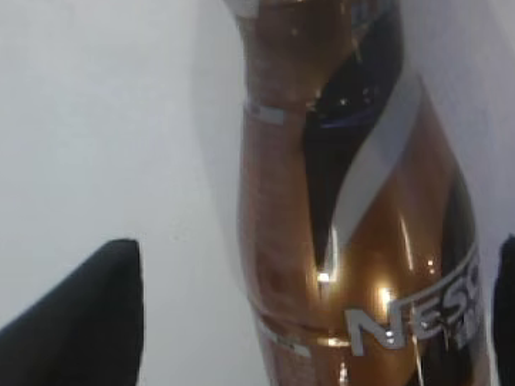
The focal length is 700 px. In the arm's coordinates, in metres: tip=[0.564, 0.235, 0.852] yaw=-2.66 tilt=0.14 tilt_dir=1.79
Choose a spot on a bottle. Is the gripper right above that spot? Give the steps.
Bottle: pixel (357, 235)
Where the gripper would land: (323, 205)
Offset right in the image ≈ 0.007 m
Offset up in the image ≈ -0.006 m
Image right, in the arm's axes = (cos(yaw), sin(yaw)) = (cos(-2.66), sin(-2.66)) = (-0.886, -0.463)
Image up, in the arm's axes = (-sin(yaw), cos(yaw)) = (0.463, -0.886)
Move = offset right × image right + offset up × image up = 0.007 × (-0.886, -0.463) + (-0.006) × (0.463, -0.886) = (-0.009, 0.002) m
New position = tip + move = (0.564, 0.235) + (-0.009, 0.002) = (0.555, 0.237) m
Length of the move = √((-0.009)² + 0.002²) = 0.009 m
Lined up (within 0.02 m)? 0.009 < 0.02, so yes
